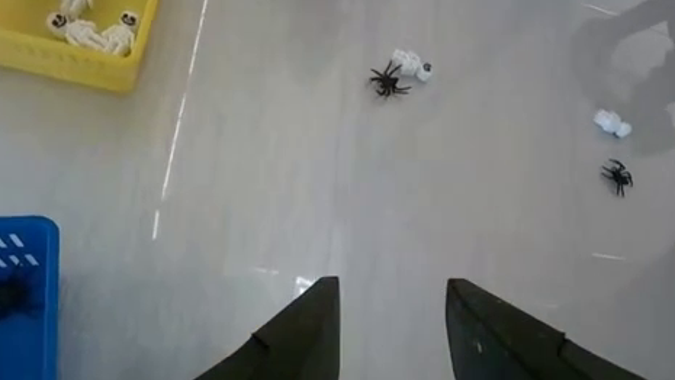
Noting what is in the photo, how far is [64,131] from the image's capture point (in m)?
0.289

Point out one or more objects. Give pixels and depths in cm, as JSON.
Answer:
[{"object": "black spider", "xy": [9, 295], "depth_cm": 24.8}]

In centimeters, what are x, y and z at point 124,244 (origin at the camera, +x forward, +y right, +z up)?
(27.7, -12.5, -3.2)

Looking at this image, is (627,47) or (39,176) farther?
(627,47)

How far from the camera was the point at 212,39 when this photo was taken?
0.339 meters

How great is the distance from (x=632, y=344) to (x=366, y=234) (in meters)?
0.236

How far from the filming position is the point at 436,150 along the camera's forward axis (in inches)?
14.28

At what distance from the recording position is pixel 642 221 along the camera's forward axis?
1.320 feet

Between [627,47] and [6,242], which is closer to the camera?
[6,242]

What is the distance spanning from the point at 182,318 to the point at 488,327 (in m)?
0.232

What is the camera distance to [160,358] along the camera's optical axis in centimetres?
26.2

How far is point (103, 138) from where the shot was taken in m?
0.294

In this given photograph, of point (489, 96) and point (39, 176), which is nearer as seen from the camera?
point (39, 176)

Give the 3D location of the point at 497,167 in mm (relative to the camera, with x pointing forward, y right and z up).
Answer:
(374, 128, 18)

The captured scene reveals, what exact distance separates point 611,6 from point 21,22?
0.524m

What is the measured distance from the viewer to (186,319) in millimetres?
273

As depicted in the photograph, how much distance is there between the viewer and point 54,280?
214 millimetres

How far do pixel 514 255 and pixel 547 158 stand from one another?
0.319ft
